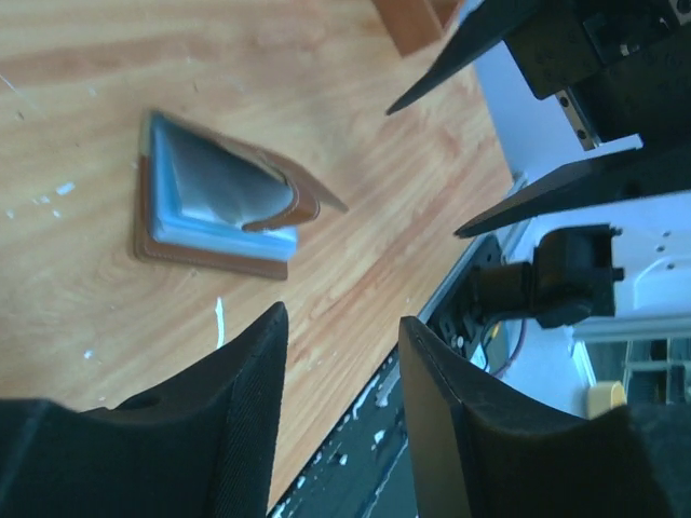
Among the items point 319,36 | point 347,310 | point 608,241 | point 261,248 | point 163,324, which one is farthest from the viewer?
point 608,241

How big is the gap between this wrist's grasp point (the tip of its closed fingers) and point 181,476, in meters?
0.10

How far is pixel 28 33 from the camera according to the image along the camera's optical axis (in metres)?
0.22

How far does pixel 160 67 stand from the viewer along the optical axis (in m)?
0.27

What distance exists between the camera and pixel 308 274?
0.33 meters

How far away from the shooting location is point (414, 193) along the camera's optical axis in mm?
466

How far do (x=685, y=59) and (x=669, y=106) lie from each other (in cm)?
2.0

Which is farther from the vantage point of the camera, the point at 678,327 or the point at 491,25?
the point at 678,327

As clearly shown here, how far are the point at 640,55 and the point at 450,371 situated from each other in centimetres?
17.3

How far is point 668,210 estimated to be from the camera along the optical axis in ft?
2.21

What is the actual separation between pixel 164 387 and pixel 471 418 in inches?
2.19

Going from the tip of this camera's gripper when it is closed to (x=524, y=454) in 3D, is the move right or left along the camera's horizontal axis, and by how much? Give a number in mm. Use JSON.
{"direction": "right", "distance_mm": 18}

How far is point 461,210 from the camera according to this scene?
54.3cm

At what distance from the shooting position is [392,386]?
0.39 meters

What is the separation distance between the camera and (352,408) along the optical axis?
34.7cm

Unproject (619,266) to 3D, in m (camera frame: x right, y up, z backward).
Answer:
(0.245, -0.006, -0.413)

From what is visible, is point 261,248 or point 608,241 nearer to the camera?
point 261,248

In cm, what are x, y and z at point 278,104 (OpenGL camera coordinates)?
(-4.9, 11.2, -33.8)

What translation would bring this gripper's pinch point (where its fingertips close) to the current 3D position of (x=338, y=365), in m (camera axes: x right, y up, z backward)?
(-0.005, -0.058, -0.192)

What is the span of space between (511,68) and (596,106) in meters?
0.50

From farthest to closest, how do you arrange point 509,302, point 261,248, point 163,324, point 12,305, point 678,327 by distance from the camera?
point 678,327 → point 509,302 → point 261,248 → point 163,324 → point 12,305

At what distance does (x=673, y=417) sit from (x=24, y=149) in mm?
250

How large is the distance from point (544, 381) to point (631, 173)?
0.53 meters

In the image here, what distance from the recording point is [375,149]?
426mm

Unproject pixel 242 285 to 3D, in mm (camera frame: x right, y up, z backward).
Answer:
(-64, -16, -288)

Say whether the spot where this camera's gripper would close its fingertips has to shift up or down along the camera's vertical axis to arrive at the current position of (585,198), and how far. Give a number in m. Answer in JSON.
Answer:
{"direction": "up", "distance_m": 0.048}

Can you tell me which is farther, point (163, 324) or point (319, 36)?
point (319, 36)
